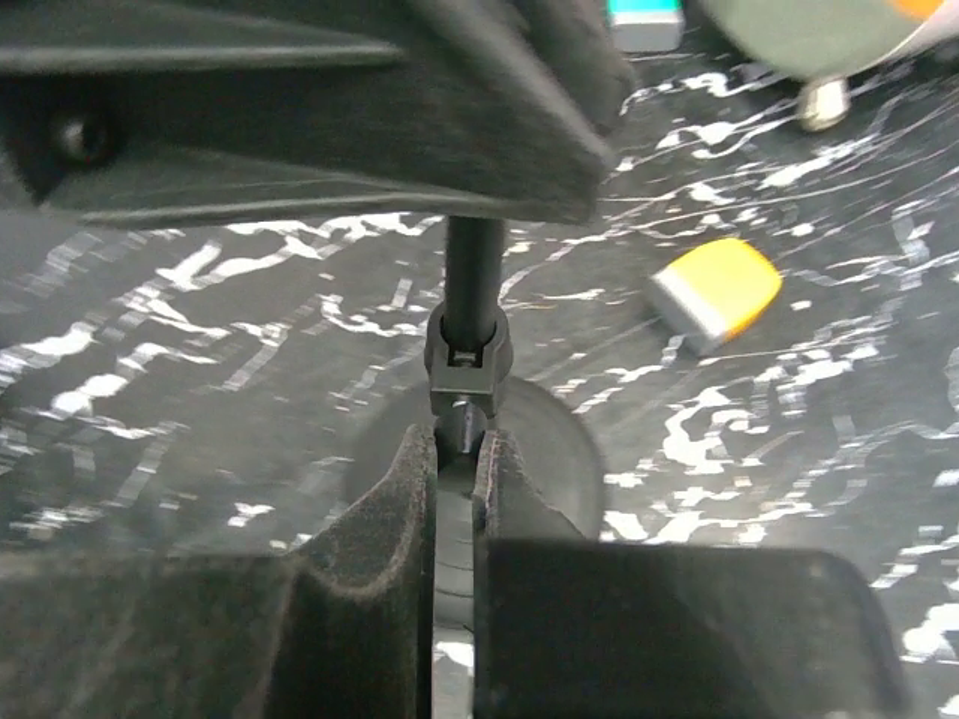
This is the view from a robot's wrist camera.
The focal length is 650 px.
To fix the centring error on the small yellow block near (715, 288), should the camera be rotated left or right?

right

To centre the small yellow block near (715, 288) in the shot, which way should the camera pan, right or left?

right

